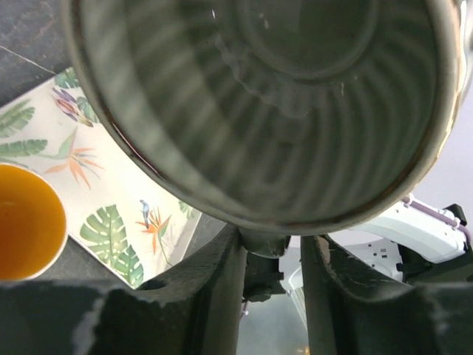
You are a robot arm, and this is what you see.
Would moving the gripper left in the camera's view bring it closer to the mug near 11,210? Yes.
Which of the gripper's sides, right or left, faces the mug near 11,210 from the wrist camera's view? Left.
